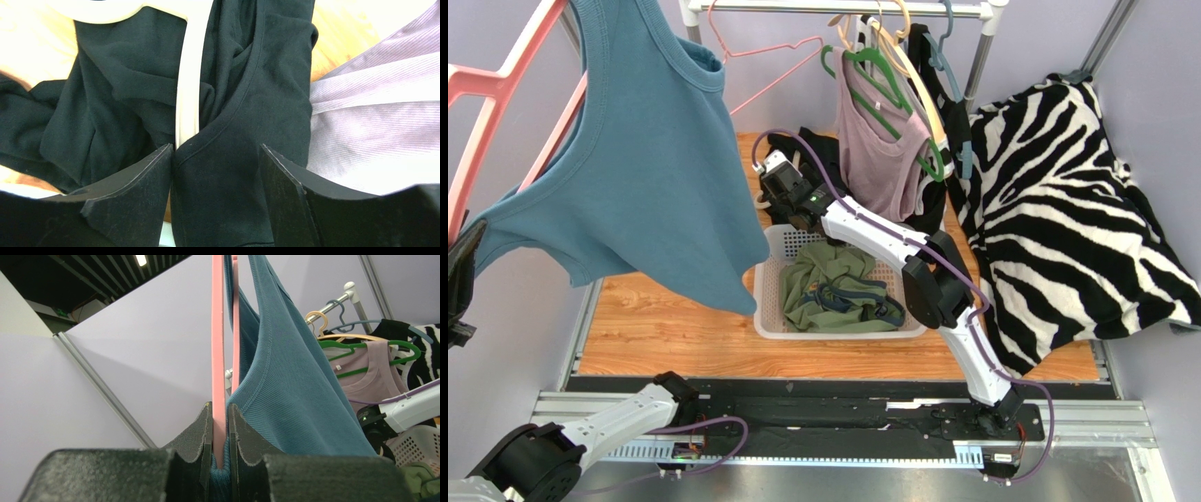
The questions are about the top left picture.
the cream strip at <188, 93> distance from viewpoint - 14.4 cm
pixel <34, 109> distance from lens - 16.9 cm
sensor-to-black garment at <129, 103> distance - 16.3 cm
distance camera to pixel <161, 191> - 11.3 cm
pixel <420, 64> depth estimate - 14.0 cm
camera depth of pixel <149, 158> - 11.3 cm
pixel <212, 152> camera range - 14.9 cm
